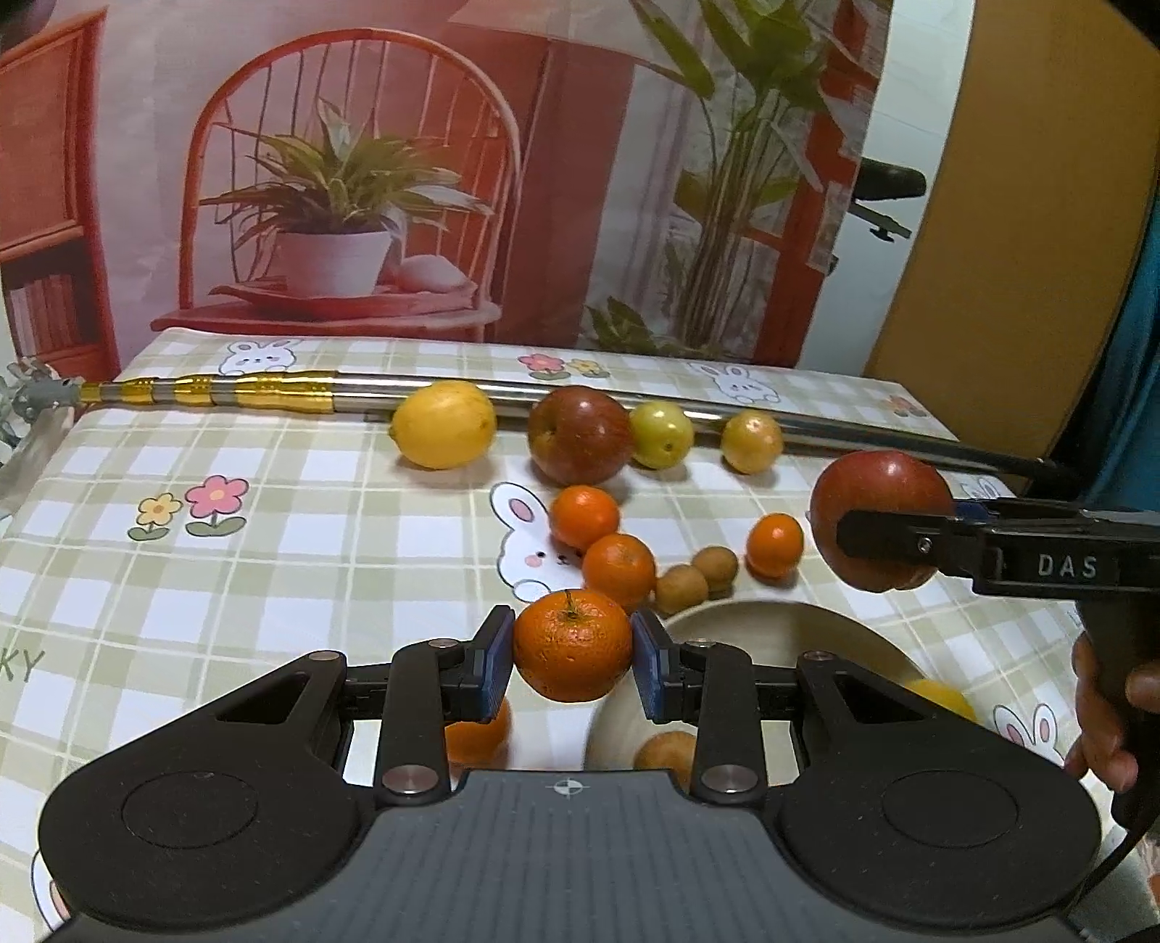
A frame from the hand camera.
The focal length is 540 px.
<question>The bowl at (769, 624) is fixed in place; which horizontal direction should the orange at (573, 646) be shifted to reach it?</question>
<answer>Right.</answer>
<question>Compared with 2 inches, is the lemon at (444, 425) wider? True or false?</question>
<answer>True.</answer>
<question>In the wrist camera image, does the bowl at (769, 624) need to be moved right or left to be at the lemon at (444, 425)?</question>
<answer>Left.</answer>
